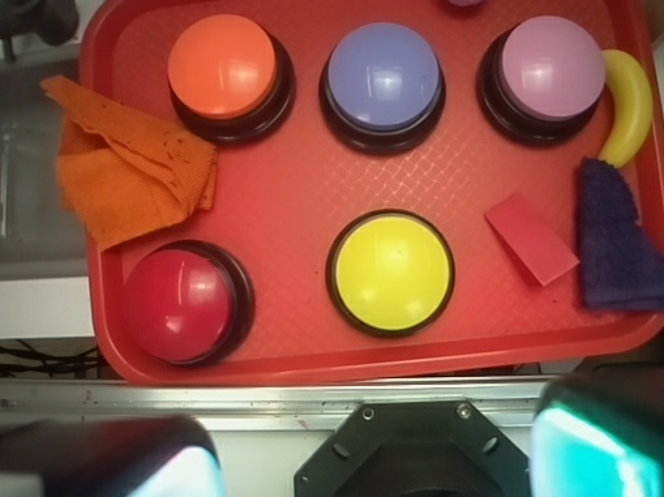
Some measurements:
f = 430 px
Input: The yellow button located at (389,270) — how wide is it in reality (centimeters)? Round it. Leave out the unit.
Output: 8
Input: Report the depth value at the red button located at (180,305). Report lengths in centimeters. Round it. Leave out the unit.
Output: 28
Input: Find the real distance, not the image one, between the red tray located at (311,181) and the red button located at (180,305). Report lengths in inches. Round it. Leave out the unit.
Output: 5
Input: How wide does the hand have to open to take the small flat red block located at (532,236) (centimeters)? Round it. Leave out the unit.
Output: 3
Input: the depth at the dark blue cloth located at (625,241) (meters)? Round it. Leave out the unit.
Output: 0.29
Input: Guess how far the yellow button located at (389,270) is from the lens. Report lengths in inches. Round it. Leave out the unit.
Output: 11
